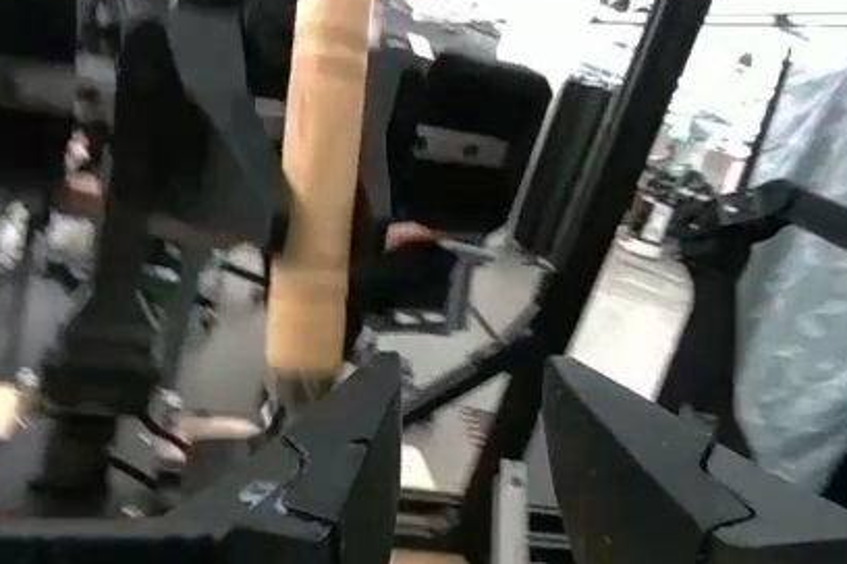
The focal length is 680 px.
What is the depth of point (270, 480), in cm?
6.8
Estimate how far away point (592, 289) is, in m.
0.577
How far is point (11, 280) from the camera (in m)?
2.341
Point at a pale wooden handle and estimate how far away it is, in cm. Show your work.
Pixel: (326, 79)
Endpoints: (283, 155), (357, 162)
Apparent size = sqrt((357 - 283)^2 + (162 - 155)^2) = 74 px
True size ≈ 1.7 cm
Depth = focal length * true size / apparent size = 680 * 1.7 / 74 = 15.6 cm
